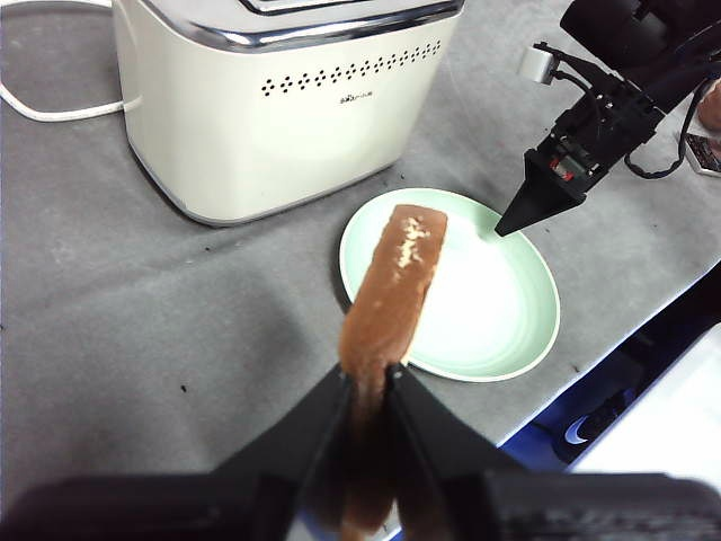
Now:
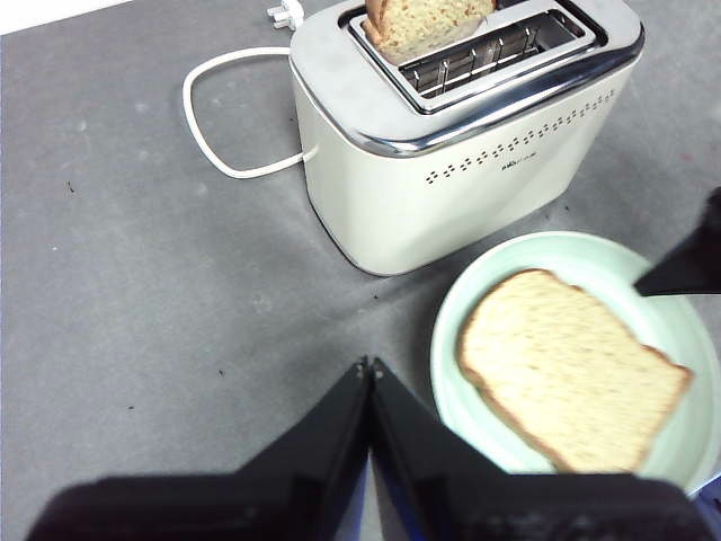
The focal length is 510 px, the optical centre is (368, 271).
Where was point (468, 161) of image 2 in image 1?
[306, 78]
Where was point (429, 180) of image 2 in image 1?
[265, 91]
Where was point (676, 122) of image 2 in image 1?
[491, 116]
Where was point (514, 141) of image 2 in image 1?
[351, 68]
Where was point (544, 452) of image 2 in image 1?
hidden
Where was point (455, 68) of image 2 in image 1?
out of view
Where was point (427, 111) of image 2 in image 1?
[262, 12]
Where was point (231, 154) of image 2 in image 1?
[32, 96]
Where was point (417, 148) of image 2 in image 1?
[252, 43]
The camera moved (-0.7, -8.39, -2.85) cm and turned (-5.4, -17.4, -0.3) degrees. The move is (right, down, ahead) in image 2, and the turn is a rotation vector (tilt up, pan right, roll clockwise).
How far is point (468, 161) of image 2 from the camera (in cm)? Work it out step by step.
Same point in image 1: (306, 78)
Lens distortion: small
Without the rotation = (306, 78) rotated by (5.4, 17.4, 0.3) degrees = (464, 18)
Parallax in y = 18 - 161 = -143 px
Pixels from centre = 18 - 271 = -253 px
Depth = (focal length · move down - pixels from centre · move ahead) / parallax = (510 · (-8.39) - (-253) · (-2.85)) / (-143) = (-4278.9 - 721.05) / (-143) = -4999.95 / (-143) = 35.0 cm
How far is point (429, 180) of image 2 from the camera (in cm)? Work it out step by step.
Same point in image 1: (265, 91)
Lens distortion: small
Without the rotation = (265, 91) rotated by (5.4, 17.4, 0.3) degrees = (422, 38)
Parallax in y = 38 - 180 = -142 px
Pixels from centre = 38 - 271 = -233 px
Depth = (focal length · move down - pixels from centre · move ahead) / parallax = (510 · (-8.39) - (-233) · (-2.85)) / (-142) = (-4278.9 - 664.05) / (-142) = -4942.95 / (-142) = 34.8 cm
